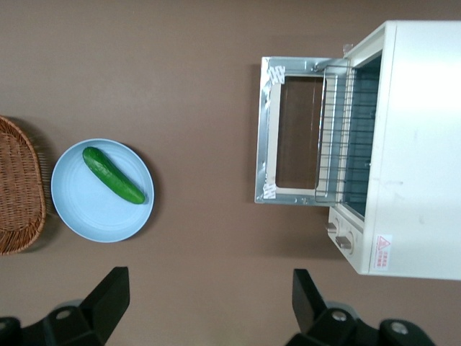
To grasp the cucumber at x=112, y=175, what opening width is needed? That'd be about 4.0 cm.
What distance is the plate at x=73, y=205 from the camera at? 61.1 cm, roughly.
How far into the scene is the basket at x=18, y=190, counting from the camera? It's 61.3 cm away.
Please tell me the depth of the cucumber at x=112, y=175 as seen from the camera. Approximately 57.1 cm.
